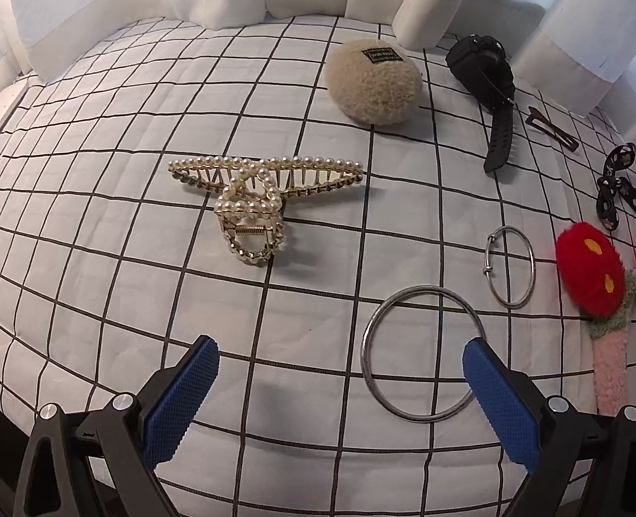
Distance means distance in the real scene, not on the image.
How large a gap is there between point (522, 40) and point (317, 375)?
41.0 centimetres

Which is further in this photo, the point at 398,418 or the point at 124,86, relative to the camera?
the point at 124,86

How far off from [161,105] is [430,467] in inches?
12.08

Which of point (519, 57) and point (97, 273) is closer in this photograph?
point (97, 273)

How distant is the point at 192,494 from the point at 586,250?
10.36 inches

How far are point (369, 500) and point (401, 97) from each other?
23.2cm

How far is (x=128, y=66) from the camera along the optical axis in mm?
226

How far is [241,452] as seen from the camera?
0.405ft

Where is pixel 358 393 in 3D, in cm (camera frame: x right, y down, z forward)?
(1.9, 6.6, 13.8)

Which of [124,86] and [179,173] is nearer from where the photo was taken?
[179,173]

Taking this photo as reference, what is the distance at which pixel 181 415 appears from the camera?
0.257 feet

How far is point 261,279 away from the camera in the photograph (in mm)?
158

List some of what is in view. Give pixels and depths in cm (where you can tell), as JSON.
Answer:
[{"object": "beige fuzzy pouch", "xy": [373, 82], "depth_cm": 16.6}, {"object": "black wristwatch", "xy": [482, 69]}, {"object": "checked white cloth", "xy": [292, 268], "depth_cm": 16.0}, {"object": "smaller silver bangle", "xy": [509, 265]}, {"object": "large silver bangle", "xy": [423, 354]}]

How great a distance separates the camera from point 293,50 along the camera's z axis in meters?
0.23

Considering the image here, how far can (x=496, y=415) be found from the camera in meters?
0.07

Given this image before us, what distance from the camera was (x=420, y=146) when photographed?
19.2 centimetres

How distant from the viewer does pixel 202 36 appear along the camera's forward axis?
241mm

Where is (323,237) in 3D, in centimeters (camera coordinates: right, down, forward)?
(0.3, -1.1, 16.6)
